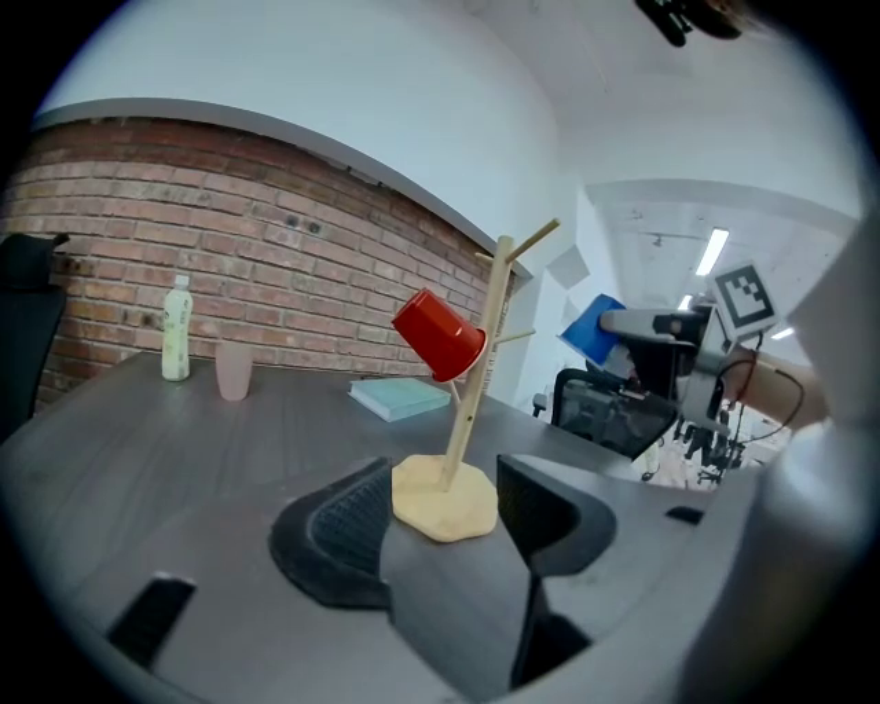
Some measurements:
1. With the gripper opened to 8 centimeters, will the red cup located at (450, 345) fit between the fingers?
yes
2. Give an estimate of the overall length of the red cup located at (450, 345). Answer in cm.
8.2 centimeters
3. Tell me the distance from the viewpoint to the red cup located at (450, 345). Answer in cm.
18.8 centimeters
